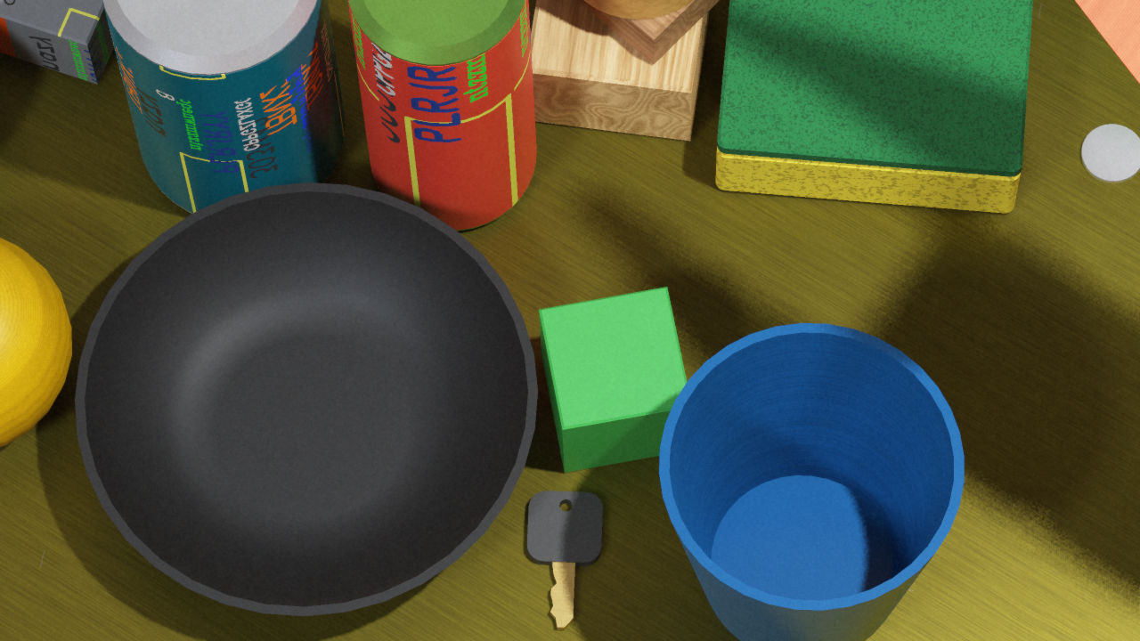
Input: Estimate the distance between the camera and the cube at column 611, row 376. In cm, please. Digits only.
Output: 142
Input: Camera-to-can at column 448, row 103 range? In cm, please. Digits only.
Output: 138
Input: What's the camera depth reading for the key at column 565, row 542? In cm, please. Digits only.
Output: 143
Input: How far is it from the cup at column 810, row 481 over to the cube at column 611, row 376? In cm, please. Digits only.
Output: 7
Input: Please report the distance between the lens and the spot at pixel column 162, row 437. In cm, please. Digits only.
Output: 144
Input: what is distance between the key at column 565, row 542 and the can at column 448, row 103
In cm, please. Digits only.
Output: 15
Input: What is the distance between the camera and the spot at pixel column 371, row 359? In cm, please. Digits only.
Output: 146
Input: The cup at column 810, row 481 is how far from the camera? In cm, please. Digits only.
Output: 144
